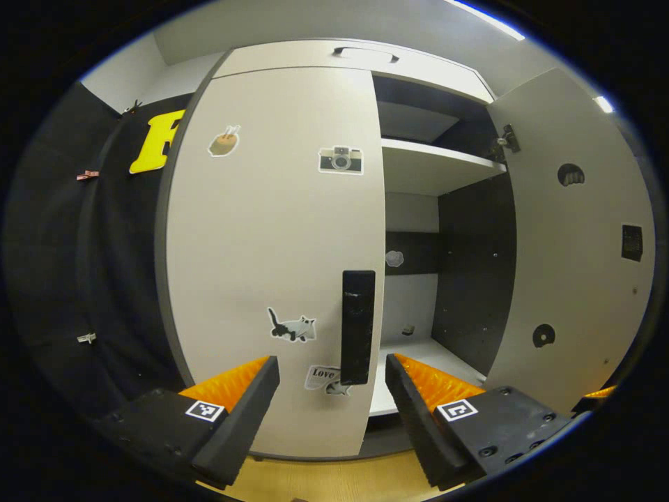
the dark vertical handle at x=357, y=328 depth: 20 centimeters
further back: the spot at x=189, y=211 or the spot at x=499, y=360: the spot at x=499, y=360
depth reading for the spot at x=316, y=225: 23 centimeters
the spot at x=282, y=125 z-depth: 22 centimeters
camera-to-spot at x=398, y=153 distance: 29 centimeters
